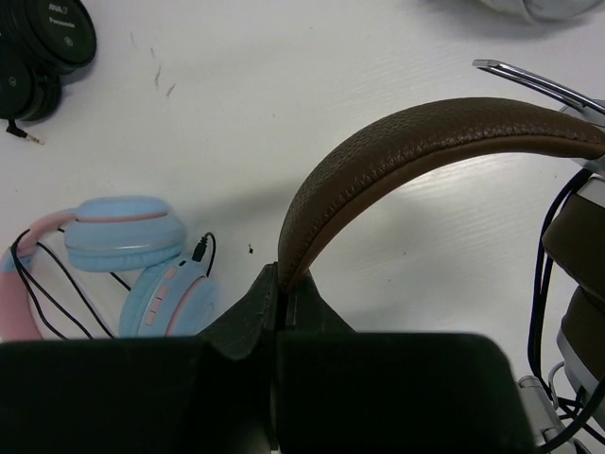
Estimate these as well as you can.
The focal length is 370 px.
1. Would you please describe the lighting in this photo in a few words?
Fairly dim, with soft shadows
2. what depth is the point at (189, 34) at
Report lengths in mm.
328 millimeters
3. Estimate how far from the lens the earcups seen at (578, 241) is. Report lengths in mm.
126 millimeters
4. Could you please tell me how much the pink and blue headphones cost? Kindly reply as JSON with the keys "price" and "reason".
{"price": null, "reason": "The price can't be told from the photo."}
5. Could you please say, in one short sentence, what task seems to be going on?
The gripper seems to be picking up or handling a pair of headphones by the headband.
6. Distance of the point at (161, 91) relative to the earcups seen at (578, 241) in mm?
331 millimeters
